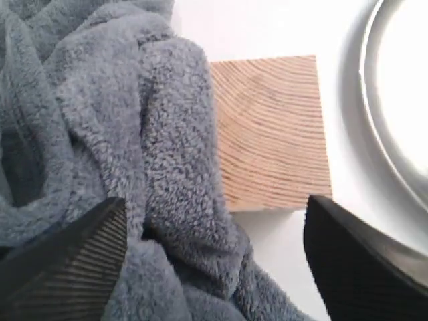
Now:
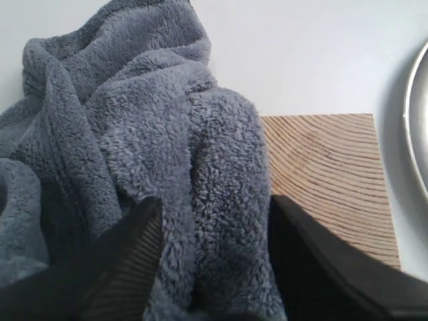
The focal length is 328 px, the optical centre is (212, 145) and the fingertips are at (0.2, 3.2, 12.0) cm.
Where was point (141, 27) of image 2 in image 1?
out of view
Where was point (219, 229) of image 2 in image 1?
[165, 167]
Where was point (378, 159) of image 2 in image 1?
[318, 98]
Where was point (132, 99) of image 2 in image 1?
[87, 49]
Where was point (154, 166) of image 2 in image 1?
[101, 108]
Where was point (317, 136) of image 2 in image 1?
[262, 79]
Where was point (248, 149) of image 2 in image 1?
[194, 92]
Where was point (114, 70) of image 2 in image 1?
[76, 26]
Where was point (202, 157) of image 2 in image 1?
[152, 102]
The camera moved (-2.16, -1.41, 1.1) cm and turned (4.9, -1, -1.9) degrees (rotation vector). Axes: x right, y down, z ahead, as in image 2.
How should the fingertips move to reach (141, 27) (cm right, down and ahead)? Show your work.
Match in image 1: out of view, so can't triangulate
Estimated depth ~ 23.5 cm
Right of the camera = (x - centre x) * depth / focal length = (141 - 212) * 23.5 / 328 = -5.1 cm
Down from the camera = (y - centre y) * depth / focal length = (27 - 145) * 23.5 / 328 = -8.5 cm
From the fingertips = (right, down, depth) - fingertips = (-5.1, -8.5, 23.5) - (0.2, 3.2, 12.0) = (-5.3, -11.7, 11.5) cm
Would closing now pinch that exact spot? no
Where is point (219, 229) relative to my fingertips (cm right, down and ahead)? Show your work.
Match in image 1: (165, 167)
Lens distortion: small
With the camera's turn undone = (165, 167) rotated by (-4.9, 1, 1.9) degrees = (169, 194)
Shift in x = 169 - 219 = -50 px
Pixels from centre = 169 - 212 = -43 px
Depth = (focal length * move right - pixels from centre * move ahead) / shift = (328 * (-2.16) - (-43) * 1.1) / (-50) = (-708.48 - (-47.3)) / (-50) = -661.18 / (-50) = 13.2 cm
Right of the camera = (x - centre x) * depth / focal length = (219 - 212) * 13.2 / 328 = 0.3 cm
Down from the camera = (y - centre y) * depth / focal length = (229 - 145) * 13.2 / 328 = 3.4 cm
From the fingertips = (right, down, depth) - fingertips = (0.3, 3.4, 13.2) - (0.2, 3.2, 12.0) = (0.1, 0.2, 1.2) cm
Would closing now pinch that exact spot? maybe
